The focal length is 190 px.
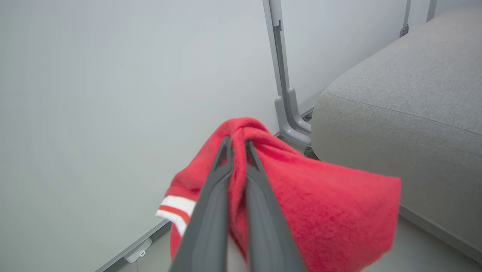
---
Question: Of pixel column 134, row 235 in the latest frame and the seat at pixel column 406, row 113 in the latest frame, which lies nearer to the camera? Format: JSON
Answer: {"answer": "seat at pixel column 406, row 113 in the latest frame"}

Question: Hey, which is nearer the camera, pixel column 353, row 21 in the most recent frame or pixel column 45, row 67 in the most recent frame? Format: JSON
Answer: {"answer": "pixel column 45, row 67 in the most recent frame"}

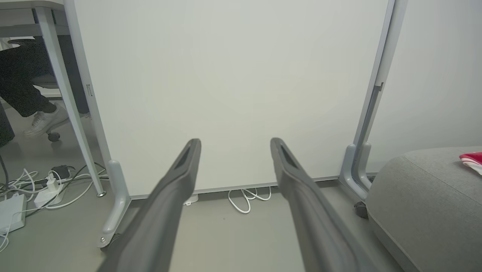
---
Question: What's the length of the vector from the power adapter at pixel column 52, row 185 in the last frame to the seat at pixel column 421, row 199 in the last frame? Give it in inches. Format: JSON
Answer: {"answer_in": 53.3}

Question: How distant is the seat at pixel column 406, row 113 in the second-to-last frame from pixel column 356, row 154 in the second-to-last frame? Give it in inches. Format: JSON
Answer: {"answer_in": 5.7}

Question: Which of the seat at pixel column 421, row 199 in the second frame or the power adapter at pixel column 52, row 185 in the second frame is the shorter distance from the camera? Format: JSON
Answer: {"answer": "seat"}

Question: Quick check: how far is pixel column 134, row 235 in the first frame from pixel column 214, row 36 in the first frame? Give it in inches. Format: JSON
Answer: {"answer_in": 25.7}

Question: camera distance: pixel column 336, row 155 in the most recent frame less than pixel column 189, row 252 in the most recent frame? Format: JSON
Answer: {"answer": false}

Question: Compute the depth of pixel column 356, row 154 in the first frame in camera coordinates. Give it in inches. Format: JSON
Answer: {"answer_in": 17.7}

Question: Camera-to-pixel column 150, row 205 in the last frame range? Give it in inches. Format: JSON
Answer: {"answer_in": 2.6}

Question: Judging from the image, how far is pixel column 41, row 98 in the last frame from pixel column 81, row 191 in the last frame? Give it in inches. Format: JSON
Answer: {"answer_in": 33.5}

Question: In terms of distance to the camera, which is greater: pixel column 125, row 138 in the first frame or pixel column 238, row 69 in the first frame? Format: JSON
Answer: {"answer": "pixel column 238, row 69 in the first frame"}

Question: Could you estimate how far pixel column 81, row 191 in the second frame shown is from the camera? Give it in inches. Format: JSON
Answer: {"answer_in": 33.5}

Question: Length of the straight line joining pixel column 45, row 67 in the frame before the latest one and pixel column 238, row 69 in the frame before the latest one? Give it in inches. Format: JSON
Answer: {"answer_in": 17.9}

